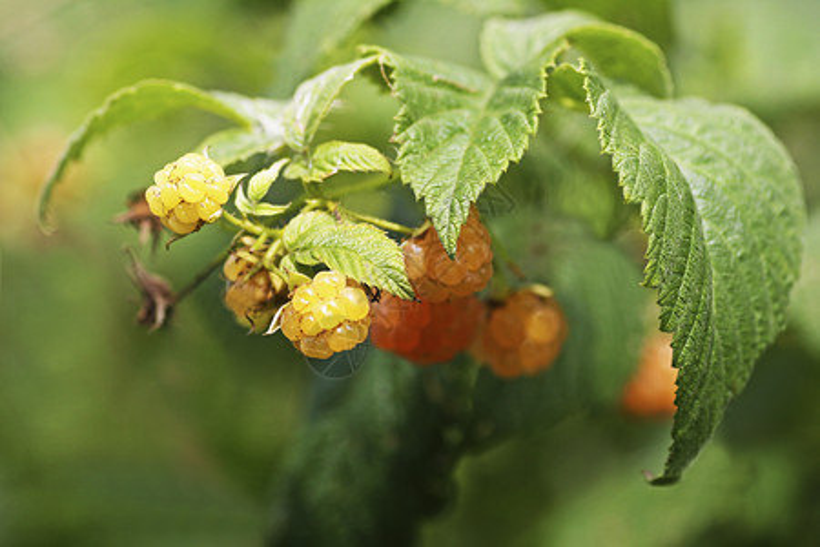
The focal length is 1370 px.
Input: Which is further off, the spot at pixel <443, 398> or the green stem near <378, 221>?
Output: The spot at pixel <443, 398>.
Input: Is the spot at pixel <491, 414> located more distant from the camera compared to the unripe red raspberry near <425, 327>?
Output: Yes.
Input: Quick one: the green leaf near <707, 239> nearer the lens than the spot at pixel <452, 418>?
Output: Yes.
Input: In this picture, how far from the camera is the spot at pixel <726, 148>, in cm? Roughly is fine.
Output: 24 centimeters.
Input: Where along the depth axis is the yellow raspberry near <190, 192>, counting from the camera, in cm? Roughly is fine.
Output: 21 centimeters.
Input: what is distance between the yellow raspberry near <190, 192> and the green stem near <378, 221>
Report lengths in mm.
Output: 32 millimeters.
